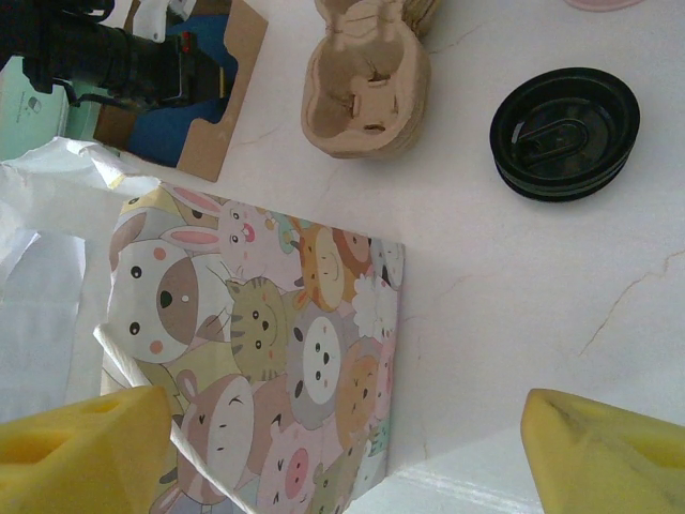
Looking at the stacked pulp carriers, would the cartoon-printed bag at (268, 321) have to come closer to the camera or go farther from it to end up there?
farther
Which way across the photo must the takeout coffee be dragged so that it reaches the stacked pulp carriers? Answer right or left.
left
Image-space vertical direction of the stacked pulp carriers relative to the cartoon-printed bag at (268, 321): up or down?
up
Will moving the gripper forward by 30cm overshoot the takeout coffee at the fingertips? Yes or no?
Yes
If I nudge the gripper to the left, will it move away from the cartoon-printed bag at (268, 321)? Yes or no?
No
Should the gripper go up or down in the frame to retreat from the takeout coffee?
down
